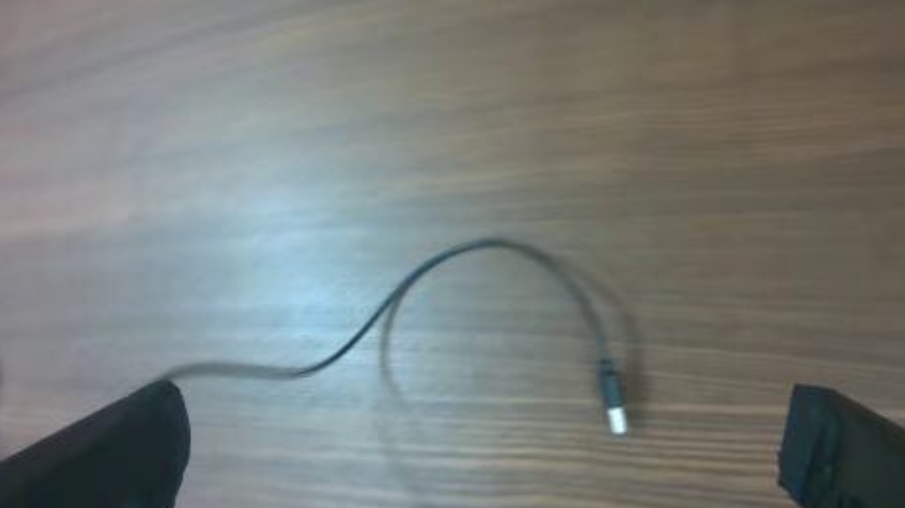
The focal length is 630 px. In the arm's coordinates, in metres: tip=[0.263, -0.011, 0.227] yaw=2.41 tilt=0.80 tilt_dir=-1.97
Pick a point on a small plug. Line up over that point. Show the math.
Small plug: at (615, 417)
Going straight down, the gripper lands at: (654, 401)
Gap right in the picture ≈ -0.020 m
Gap up in the picture ≈ -0.008 m
Picture right, in the arm's axes = (cos(yaw), sin(yaw)) = (cos(2.41), sin(2.41)) = (-0.744, 0.668)
Picture up, in the arm's axes = (-sin(yaw), cos(yaw)) = (-0.668, -0.744)
Move = gap right · picture right + gap up · picture up = -0.020 · (-0.744, 0.668) + (-0.008) · (-0.668, -0.744) = (0.020, -0.007) m
New position = tip + move = (0.263, -0.011) + (0.020, -0.007) = (0.283, -0.018) m
Distance to move = √(0.020² + (-0.007)²) = 0.021 m
Lined up before moving (within 0.02 m)? 0.021 ≥ 0.02, so no
